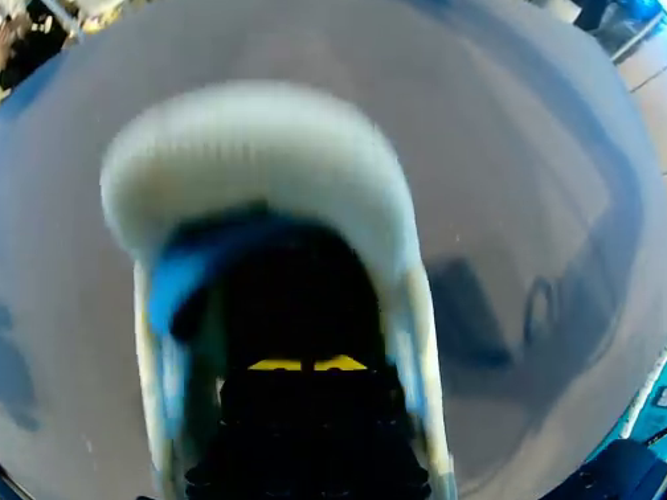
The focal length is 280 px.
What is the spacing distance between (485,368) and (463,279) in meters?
0.06

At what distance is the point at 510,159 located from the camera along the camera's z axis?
0.17 meters

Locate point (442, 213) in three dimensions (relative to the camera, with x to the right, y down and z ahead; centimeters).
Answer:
(6.4, -2.1, 15.5)

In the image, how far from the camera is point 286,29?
0.16 meters

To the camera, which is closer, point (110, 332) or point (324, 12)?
point (110, 332)

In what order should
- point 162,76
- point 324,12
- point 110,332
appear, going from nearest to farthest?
1. point 110,332
2. point 162,76
3. point 324,12

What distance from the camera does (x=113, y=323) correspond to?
125 millimetres

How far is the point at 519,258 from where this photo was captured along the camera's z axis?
0.522 feet

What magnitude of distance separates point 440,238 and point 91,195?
22.2 centimetres

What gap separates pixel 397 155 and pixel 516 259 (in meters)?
0.11

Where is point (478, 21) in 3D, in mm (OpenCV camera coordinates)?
(161, -234, 190)

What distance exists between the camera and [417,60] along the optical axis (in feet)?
0.55

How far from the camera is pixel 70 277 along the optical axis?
0.12m

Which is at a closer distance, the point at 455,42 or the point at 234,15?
the point at 234,15

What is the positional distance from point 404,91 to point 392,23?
0.08 meters

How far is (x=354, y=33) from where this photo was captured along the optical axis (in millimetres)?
166

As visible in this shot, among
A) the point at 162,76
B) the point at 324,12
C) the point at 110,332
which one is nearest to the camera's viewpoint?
the point at 110,332

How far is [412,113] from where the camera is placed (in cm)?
16.1

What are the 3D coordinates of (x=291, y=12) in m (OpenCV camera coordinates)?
(-0.029, -0.190, 0.163)

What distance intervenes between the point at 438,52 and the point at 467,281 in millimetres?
177

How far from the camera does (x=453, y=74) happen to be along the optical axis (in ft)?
0.56

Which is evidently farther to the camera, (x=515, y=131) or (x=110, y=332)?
(x=515, y=131)

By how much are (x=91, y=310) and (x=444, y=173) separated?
0.24 meters
